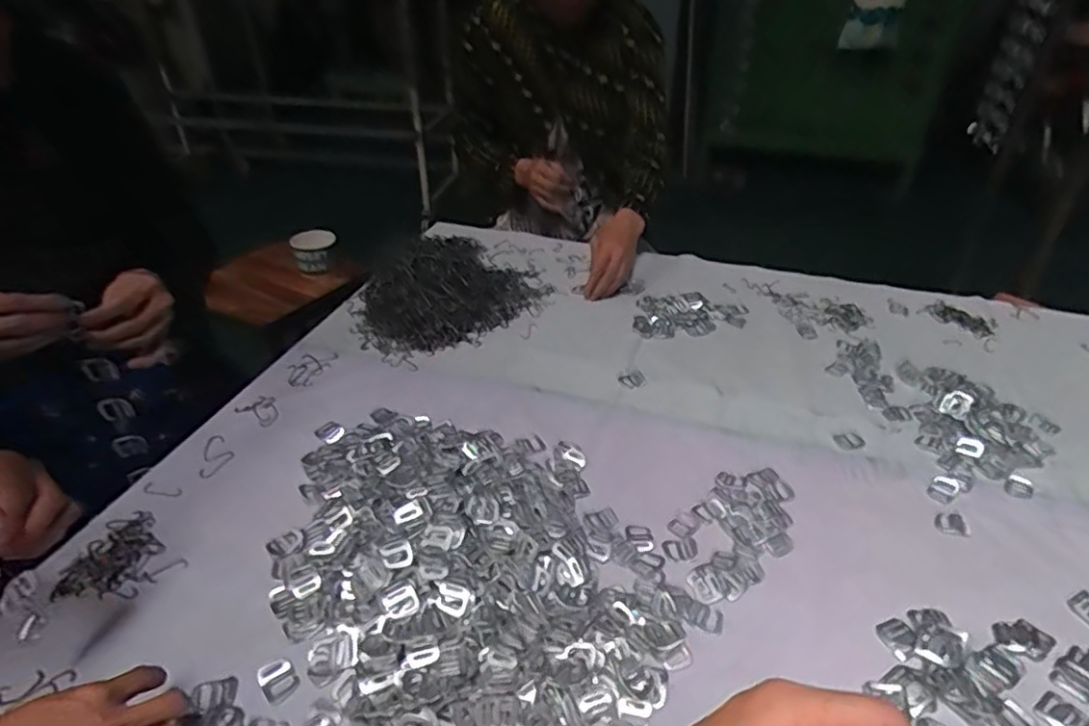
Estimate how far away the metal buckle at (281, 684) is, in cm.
53.5
